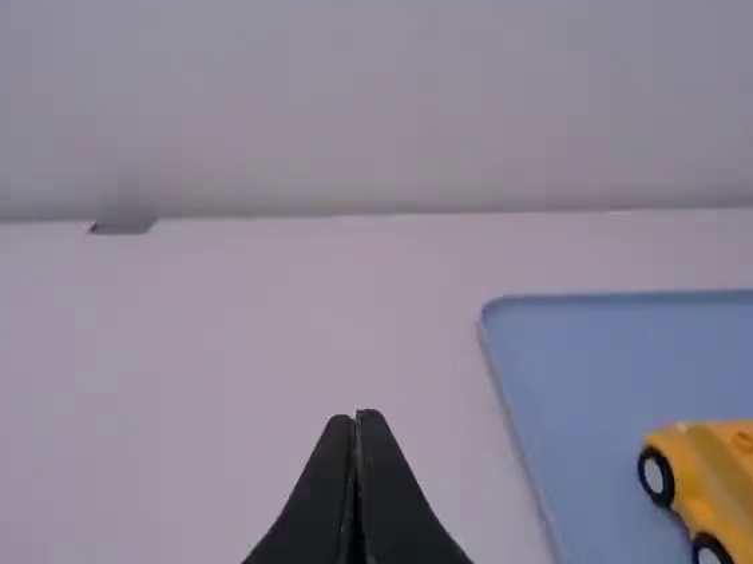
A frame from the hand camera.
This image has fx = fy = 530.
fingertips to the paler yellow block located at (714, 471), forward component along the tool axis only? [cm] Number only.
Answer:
11.1
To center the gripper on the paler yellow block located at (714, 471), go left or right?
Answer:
right
